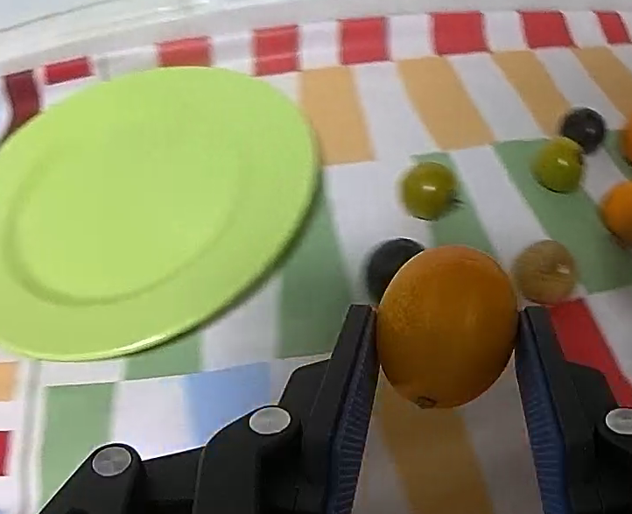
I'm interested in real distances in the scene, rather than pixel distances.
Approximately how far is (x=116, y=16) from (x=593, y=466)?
39.7 cm

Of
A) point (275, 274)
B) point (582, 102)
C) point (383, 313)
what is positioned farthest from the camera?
point (582, 102)

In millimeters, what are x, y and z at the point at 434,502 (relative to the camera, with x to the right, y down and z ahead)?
(37, 87, 171)

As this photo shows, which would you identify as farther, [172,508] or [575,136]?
[575,136]

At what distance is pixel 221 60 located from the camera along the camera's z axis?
364 millimetres

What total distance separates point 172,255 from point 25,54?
233 mm

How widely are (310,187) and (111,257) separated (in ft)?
0.349

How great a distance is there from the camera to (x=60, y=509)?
0.220ft

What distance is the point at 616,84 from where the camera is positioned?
0.322 metres

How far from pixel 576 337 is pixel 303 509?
0.172m

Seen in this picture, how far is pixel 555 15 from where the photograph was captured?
36.7 centimetres

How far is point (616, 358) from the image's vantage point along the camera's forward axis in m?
0.194

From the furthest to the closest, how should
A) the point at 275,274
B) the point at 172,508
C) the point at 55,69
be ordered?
1. the point at 55,69
2. the point at 275,274
3. the point at 172,508

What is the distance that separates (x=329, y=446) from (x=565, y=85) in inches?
13.03

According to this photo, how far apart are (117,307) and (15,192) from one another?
4.96 inches

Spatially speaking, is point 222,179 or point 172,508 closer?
point 172,508

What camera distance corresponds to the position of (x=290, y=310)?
23.3 centimetres

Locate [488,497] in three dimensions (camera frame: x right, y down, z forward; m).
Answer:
(0.055, 0.086, 0.169)

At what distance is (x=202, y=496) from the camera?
6.9cm

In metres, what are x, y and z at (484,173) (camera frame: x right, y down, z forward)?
(0.090, -0.044, 0.275)

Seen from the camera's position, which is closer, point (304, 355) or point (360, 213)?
point (304, 355)

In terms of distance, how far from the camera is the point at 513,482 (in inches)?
6.72

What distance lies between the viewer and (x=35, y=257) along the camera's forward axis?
0.260 meters
